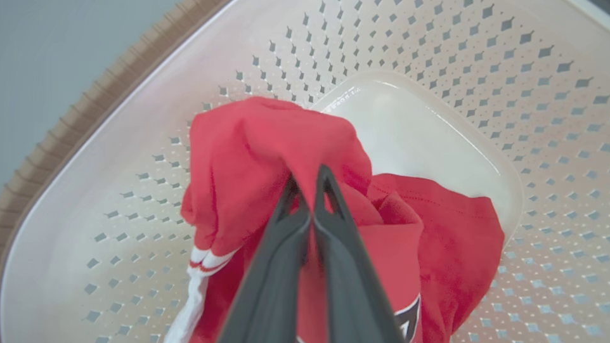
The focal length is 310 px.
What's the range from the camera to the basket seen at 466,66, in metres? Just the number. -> 0.202
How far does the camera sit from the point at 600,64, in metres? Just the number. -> 0.143
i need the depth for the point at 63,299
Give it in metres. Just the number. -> 0.120
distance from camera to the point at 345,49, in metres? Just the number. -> 0.221
